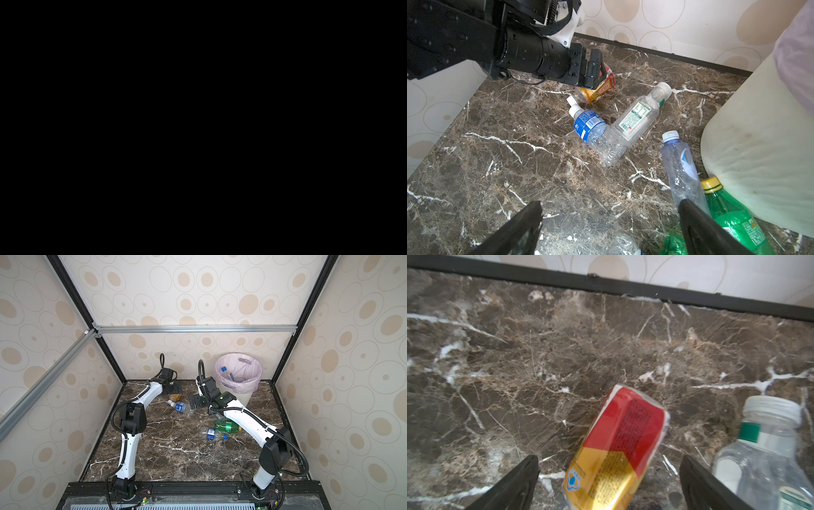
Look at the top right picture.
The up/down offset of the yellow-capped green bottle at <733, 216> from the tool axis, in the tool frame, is 133 mm down.
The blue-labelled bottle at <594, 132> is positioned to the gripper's left.
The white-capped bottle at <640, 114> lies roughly 227 mm from the fingertips.
